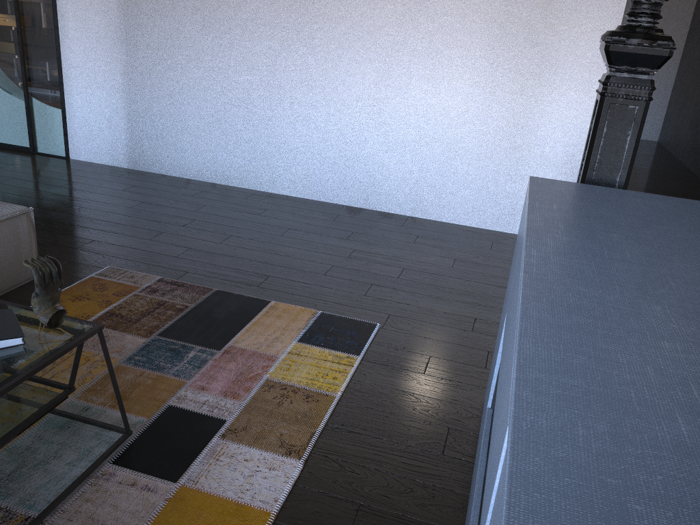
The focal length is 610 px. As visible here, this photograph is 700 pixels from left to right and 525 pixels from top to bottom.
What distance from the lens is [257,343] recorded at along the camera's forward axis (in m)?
2.45

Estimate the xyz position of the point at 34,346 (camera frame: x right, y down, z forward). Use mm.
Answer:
(-807, 204, 1550)

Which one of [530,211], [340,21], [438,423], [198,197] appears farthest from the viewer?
[198,197]

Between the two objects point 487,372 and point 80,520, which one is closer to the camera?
point 80,520

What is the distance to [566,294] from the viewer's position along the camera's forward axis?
1054 millimetres

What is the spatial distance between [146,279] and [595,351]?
2445 mm

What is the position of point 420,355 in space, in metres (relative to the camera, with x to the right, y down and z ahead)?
(0.29, 0.37, 2.50)

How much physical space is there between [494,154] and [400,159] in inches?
25.1

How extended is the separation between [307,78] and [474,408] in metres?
2.81

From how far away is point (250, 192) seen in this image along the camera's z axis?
4.52 metres

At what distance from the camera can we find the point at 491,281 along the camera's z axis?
130 inches

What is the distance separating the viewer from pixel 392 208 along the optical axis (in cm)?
434

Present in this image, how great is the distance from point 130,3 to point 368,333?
10.7ft

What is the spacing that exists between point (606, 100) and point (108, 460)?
189cm

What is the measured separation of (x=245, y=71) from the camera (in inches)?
169

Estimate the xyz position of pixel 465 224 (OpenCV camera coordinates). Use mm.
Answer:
(808, -292, 4226)

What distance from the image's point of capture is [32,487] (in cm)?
164

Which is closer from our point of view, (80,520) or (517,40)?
(80,520)

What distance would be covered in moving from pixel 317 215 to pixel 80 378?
2267 mm

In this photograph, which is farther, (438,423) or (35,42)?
(35,42)

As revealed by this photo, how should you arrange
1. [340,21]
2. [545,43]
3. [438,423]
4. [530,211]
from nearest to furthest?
[530,211] → [438,423] → [545,43] → [340,21]

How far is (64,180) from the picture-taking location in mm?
4375

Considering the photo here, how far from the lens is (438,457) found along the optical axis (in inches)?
75.2
